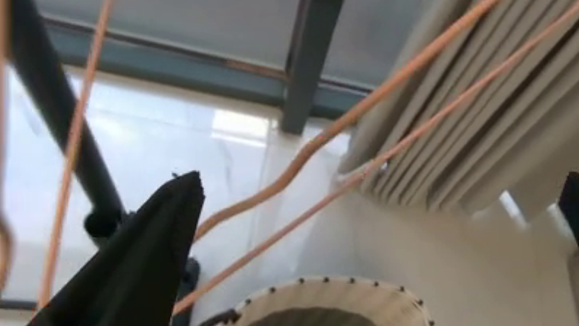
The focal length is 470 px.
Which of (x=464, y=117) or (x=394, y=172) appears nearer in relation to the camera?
(x=464, y=117)

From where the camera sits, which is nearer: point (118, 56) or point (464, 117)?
point (464, 117)

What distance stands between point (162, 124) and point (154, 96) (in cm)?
8.3

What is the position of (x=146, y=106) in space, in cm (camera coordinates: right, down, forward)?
(-36.0, -14.0, 126.6)

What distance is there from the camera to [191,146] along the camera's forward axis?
1.239m

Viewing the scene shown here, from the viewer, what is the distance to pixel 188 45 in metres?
1.290

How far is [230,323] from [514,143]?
69.8cm

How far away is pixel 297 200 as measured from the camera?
1.222 m

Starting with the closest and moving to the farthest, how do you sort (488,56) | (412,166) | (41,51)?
(41,51) < (488,56) < (412,166)

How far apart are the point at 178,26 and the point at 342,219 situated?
0.637 meters

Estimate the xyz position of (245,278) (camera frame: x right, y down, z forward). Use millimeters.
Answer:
(-102, 275, 1117)

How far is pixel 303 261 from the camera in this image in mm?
1154

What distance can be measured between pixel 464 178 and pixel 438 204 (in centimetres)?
15.9

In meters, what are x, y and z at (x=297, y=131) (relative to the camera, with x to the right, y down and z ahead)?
(0.027, -0.082, 1.294)

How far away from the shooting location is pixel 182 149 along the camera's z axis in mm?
1230

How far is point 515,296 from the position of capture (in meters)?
1.196

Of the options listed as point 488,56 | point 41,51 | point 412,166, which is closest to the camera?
point 41,51

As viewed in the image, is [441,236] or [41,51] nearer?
[41,51]

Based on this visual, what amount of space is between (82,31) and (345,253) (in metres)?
0.870

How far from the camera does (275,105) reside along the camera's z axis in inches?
51.92

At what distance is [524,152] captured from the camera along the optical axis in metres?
1.003

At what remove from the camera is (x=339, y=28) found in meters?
1.151

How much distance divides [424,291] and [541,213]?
0.476 m
